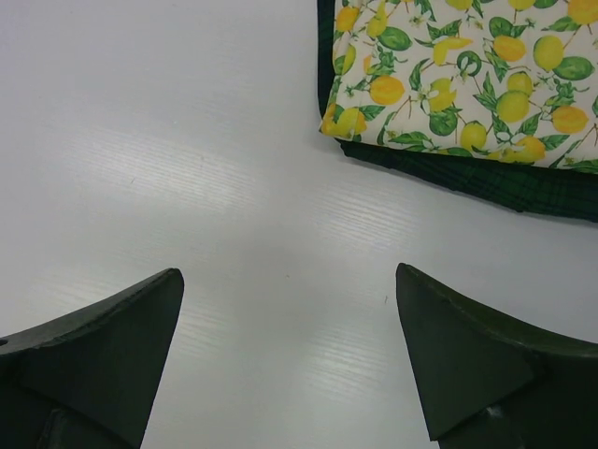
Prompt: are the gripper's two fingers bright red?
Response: No, the gripper's fingers are black or very dark.

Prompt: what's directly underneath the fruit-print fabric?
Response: a dark green cloth

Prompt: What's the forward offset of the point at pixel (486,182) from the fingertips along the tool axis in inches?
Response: 5.5 inches

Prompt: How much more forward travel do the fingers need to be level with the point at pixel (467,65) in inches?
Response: 6.8 inches

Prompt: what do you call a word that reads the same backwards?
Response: a palindrome

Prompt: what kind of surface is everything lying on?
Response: plain, pale whitish flat surface

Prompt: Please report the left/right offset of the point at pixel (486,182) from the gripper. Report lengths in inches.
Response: right 6.2 inches

